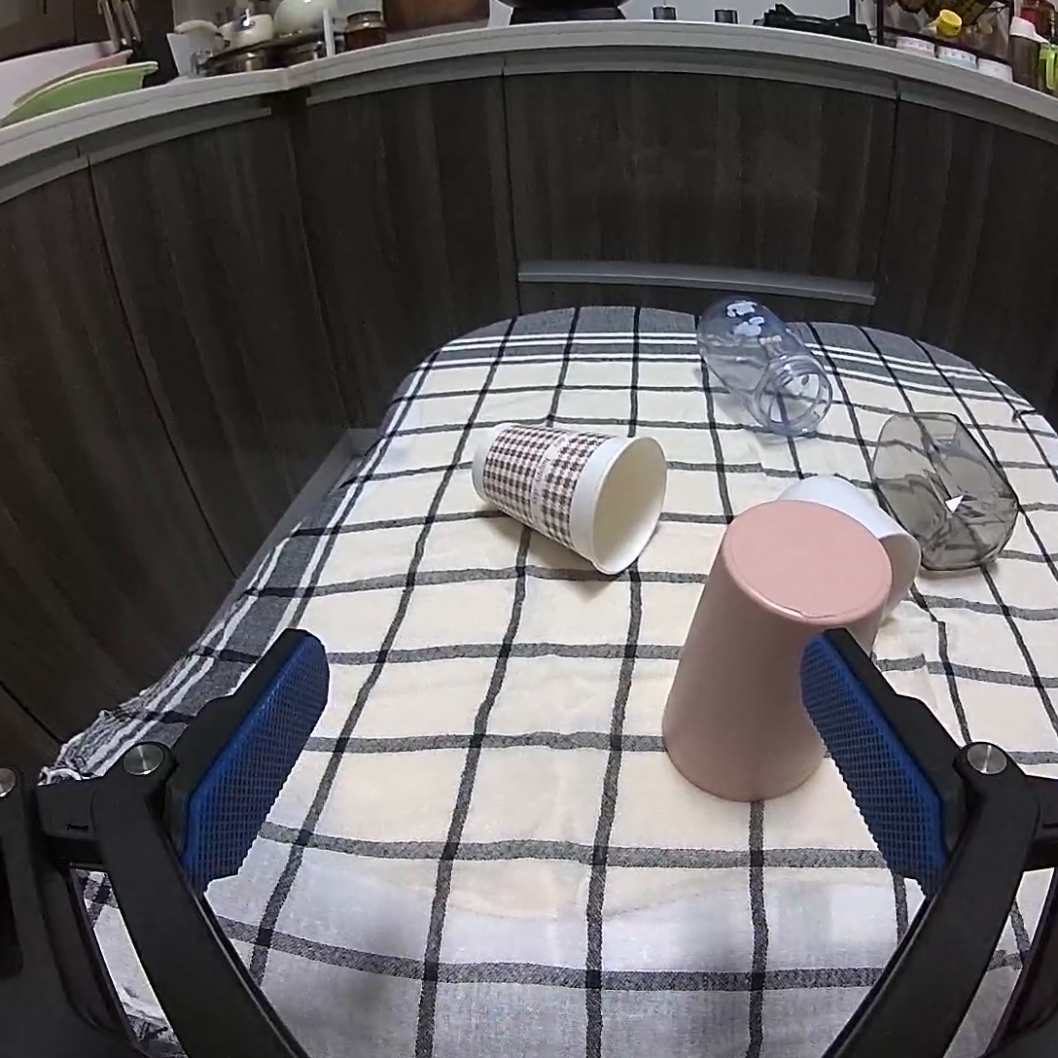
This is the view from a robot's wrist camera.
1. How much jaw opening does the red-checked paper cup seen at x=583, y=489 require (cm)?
6 centimetres
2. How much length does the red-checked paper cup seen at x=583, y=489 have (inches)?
4 inches
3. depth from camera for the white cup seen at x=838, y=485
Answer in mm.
276 millimetres
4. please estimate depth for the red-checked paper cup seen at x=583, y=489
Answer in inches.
11 inches
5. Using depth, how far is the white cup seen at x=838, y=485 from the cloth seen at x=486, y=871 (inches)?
9 inches
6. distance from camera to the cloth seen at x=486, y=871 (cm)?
19 centimetres
